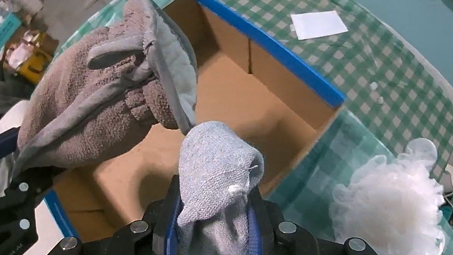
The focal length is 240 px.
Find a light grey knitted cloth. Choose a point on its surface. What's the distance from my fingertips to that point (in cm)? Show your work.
Where the fingertips would meet: pixel (215, 188), depth ≈ 12.9 cm
Light grey knitted cloth: pixel (219, 168), depth ≈ 10.0 cm
Forward = object depth - fingertip depth = 10.0 - 12.9 = -2.9 cm
Right of the fingertips ≈ 0.2 cm
Down from the fingertips ≈ -1.7 cm
Distance = √(forward² + right² + down²) = √((-2.9)² + 0.2² + (-1.7)²) = 3.4 cm
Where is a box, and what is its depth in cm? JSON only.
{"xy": [253, 86], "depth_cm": 32.4}
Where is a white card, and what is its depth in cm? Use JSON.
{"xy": [310, 25], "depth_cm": 72.0}
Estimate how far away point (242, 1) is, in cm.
80.7
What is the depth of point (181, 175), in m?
0.108
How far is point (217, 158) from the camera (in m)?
0.104
